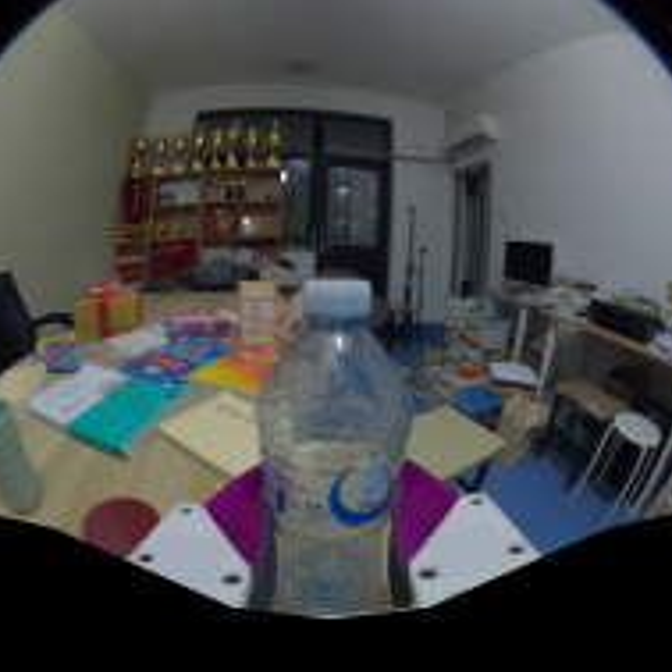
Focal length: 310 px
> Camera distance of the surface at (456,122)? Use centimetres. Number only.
303.3
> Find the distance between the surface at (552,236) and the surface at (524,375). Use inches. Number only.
46.0
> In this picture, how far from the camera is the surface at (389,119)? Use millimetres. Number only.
3182
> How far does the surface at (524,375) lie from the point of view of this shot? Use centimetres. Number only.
175.8
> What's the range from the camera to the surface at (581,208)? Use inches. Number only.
60.0
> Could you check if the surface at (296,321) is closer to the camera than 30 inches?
yes
